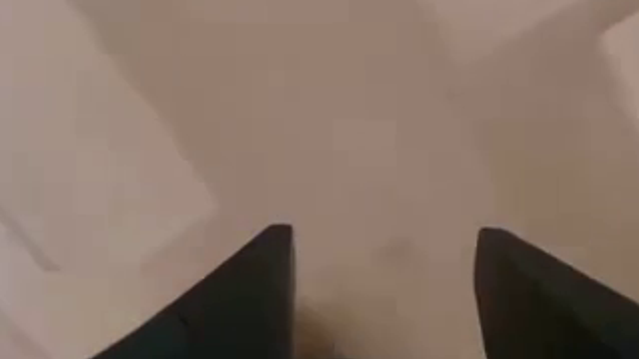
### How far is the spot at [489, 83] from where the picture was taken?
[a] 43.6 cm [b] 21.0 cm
b

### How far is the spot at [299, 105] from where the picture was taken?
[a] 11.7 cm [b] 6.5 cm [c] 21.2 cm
c

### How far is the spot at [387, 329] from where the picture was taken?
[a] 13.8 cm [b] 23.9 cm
b

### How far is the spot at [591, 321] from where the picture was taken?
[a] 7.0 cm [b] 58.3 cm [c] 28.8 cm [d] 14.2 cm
a

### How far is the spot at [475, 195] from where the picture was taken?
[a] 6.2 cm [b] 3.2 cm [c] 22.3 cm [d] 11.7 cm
c

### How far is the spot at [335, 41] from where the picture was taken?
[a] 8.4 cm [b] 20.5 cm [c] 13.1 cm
b

